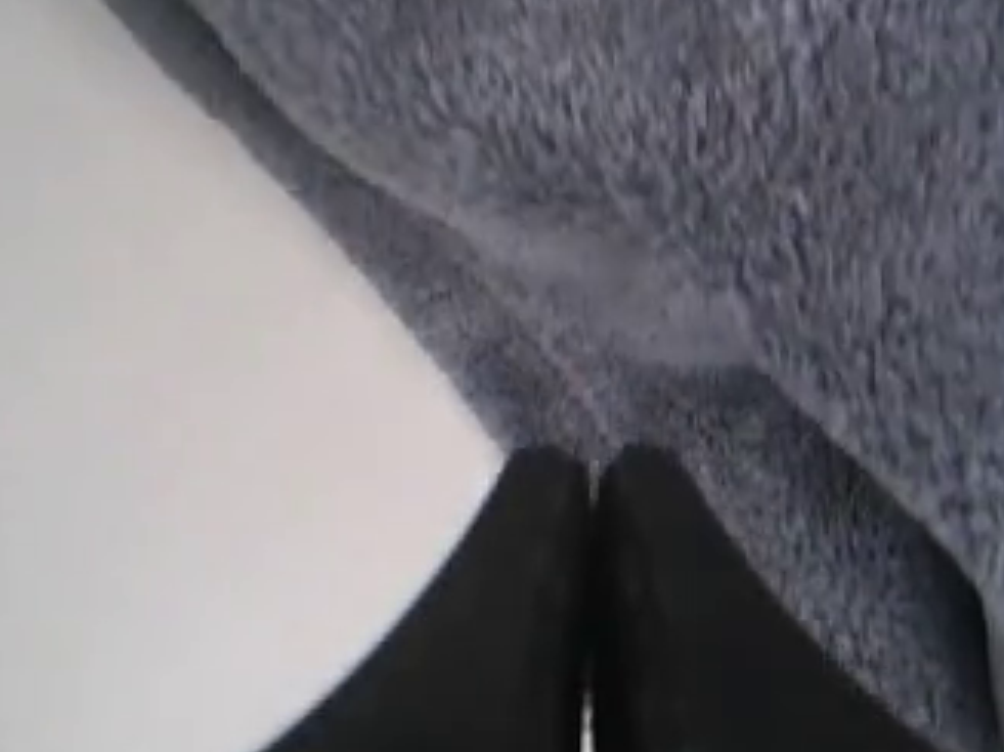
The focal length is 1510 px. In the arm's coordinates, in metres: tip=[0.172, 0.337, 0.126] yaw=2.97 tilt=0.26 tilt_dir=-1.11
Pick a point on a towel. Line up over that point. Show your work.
Towel: at (959, 93)
Going straight down, the gripper lands at: (682, 330)
Error right in the image ~ 0.031 m
Error up in the image ~ 0.041 m
Image right, in the arm's axes = (cos(yaw), sin(yaw)) = (cos(2.97), sin(2.97)) = (-0.985, 0.171)
Image up, in the arm's axes = (-sin(yaw), cos(yaw)) = (-0.171, -0.985)
Move = error right * image right + error up * image up = 0.031 * (-0.985, 0.171) + 0.041 * (-0.171, -0.985) = (-0.038, -0.035) m
Goal = tip + move = (0.172, 0.337) + (-0.038, -0.035) = (0.134, 0.302) m
Distance to move = sqrt((-0.038)**2 + (-0.035)**2) = 0.052 m
Already lined up (within 0.02 m)? 0.052 >= 0.02, so no
